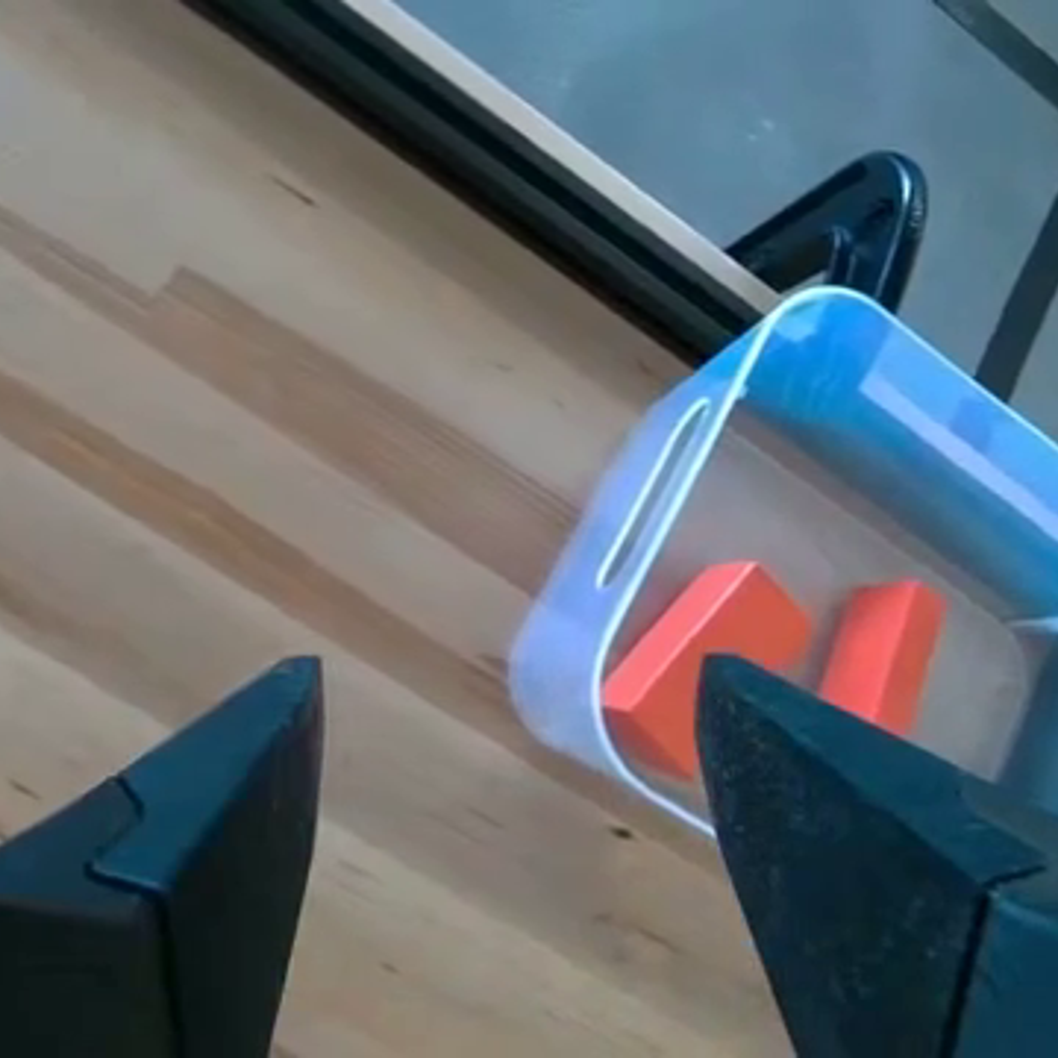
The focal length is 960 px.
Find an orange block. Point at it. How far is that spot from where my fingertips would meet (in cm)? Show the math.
Where the fingertips would meet: pixel (523, 694), depth ≈ 10.9 cm
Orange block: pixel (877, 662), depth ≈ 30.0 cm
Ahead = object depth - fingertip depth = 30.0 - 10.9 = 19.1 cm
Right of the fingertips ≈ 13.0 cm
Down from the fingertips ≈ 2.3 cm
Straight-line distance = √(ahead² + right² + down²) = √(19.1² + 13.0² + 2.3²) = 23.2 cm
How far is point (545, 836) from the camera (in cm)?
29.3
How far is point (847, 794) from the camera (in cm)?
7.5
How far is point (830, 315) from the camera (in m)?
0.253
